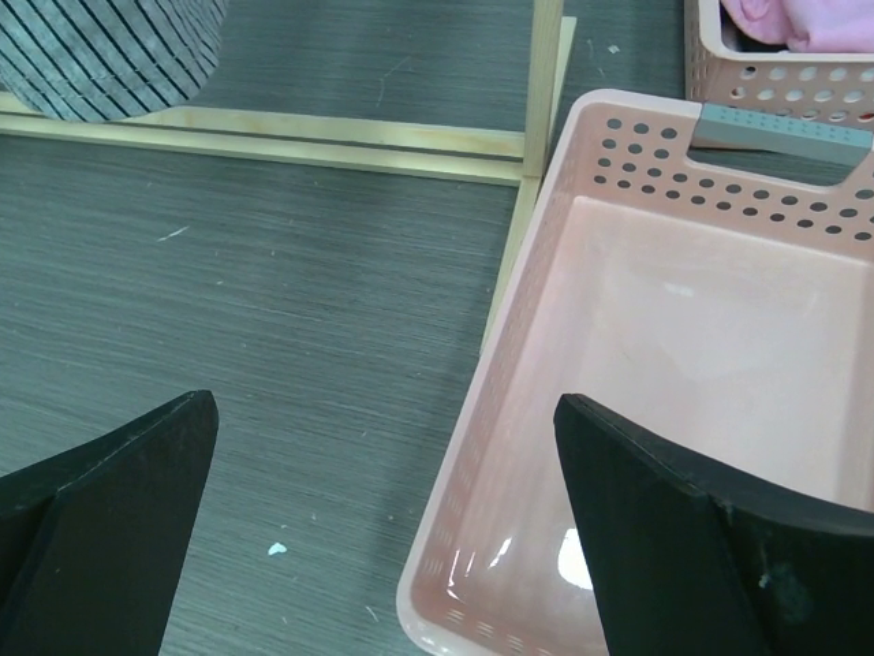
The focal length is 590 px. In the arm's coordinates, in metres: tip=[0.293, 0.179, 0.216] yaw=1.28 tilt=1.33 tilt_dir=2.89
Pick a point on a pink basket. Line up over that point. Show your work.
Pink basket: at (755, 301)
Spot straight below the gripper: (432, 495)
Gap right in the image ~ 0.188 m
Gap up in the image ~ 0.120 m
Image right, in the arm's axes = (cos(yaw), sin(yaw)) = (cos(1.28), sin(1.28)) = (0.287, 0.958)
Image up, in the arm's axes = (-sin(yaw), cos(yaw)) = (-0.958, 0.287)
Move = gap right * image right + gap up * image up = 0.188 * (0.287, 0.958) + 0.120 * (-0.958, 0.287) = (-0.061, 0.215) m
Goal = tip + move = (0.293, 0.179) + (-0.061, 0.215) = (0.232, 0.394) m
Length of the move = sqrt((-0.061)**2 + 0.215**2) = 0.223 m
Lined up before moving (within 0.02 m)? 0.223 >= 0.02, so no
